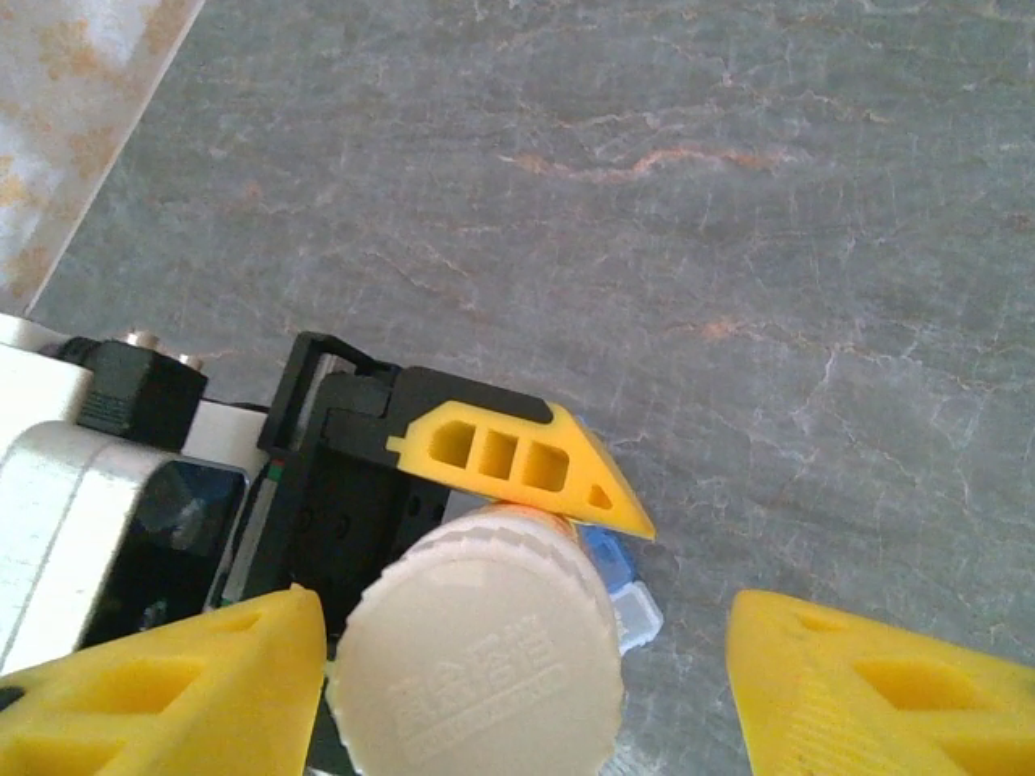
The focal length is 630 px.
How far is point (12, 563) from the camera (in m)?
0.093
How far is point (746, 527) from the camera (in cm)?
33.6
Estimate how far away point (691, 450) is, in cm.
35.2
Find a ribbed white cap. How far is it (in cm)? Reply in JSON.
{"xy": [479, 663], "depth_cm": 8.6}
